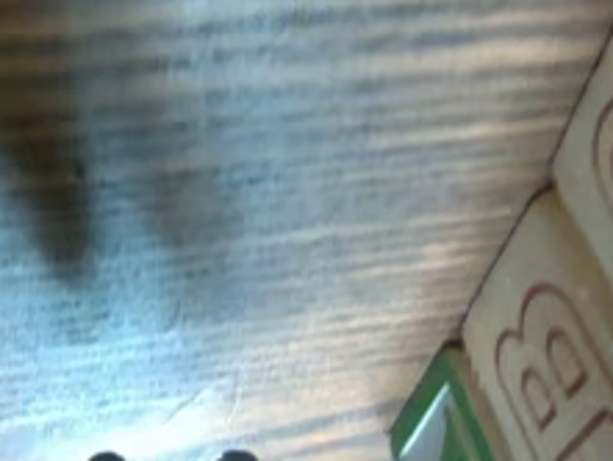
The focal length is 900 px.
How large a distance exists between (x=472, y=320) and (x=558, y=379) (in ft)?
0.059

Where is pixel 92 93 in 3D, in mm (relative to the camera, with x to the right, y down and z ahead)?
(-17, -11, 68)

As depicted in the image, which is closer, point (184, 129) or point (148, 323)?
point (184, 129)

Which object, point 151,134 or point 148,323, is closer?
point 151,134

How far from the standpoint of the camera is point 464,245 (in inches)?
4.03

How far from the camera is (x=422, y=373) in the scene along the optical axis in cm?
12.8

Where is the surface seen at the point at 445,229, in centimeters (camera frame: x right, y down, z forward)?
(1.4, 0.0, 9.9)

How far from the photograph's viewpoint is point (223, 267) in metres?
0.094

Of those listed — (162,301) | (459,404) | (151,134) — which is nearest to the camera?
(151,134)

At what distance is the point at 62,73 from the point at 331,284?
0.045 meters

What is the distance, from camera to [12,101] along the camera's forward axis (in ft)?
0.219

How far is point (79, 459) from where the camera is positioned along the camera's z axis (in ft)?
0.403

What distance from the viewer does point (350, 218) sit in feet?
0.302

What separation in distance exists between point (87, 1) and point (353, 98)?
2.6 cm

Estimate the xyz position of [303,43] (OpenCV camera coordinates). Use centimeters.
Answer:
(0.0, -1.5, 7.1)

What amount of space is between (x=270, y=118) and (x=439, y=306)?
4.5 cm

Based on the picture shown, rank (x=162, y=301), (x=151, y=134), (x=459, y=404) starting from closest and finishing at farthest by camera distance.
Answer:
(x=151, y=134) < (x=162, y=301) < (x=459, y=404)

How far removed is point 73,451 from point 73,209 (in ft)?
0.175

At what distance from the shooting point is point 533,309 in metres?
0.100

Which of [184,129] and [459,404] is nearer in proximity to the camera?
[184,129]

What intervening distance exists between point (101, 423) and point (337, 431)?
0.124ft

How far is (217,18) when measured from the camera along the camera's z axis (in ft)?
0.216

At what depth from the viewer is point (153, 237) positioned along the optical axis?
86mm
